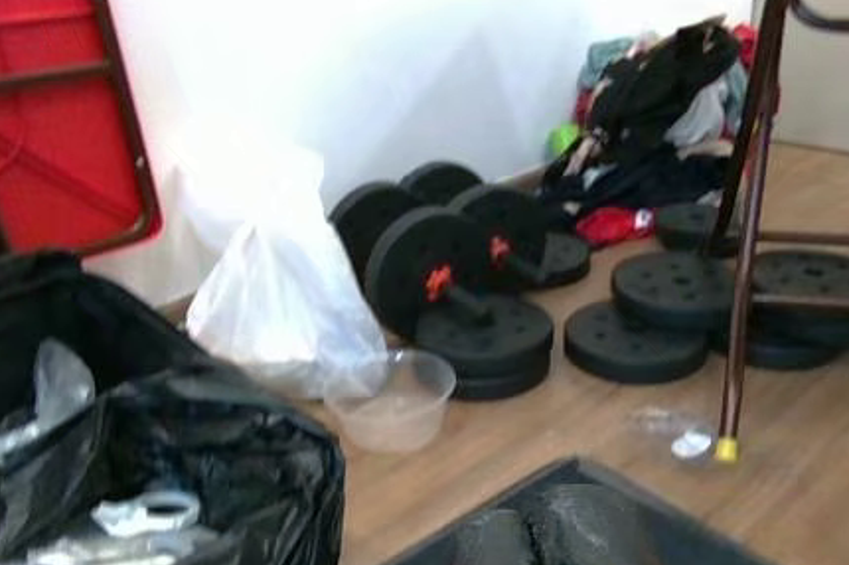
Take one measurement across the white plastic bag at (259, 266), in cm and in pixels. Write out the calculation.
Real size ≈ 20.0 cm
Opposite edges: (200, 288), (337, 239)
Size in pixels = √((337 - 200)² + (288 - 239)²) = 145 px
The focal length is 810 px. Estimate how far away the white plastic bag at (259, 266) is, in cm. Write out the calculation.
Distance from the camera = focal length · real size / size in pixels = 810 · 20.0 / 145 = 111.7 cm
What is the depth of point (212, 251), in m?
1.241
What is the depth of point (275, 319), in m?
1.089
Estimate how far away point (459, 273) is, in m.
1.207
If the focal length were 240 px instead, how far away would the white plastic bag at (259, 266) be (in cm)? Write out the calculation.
Distance from the camera = focal length · real size / size in pixels = 240 · 20.0 / 145 = 33.1 cm
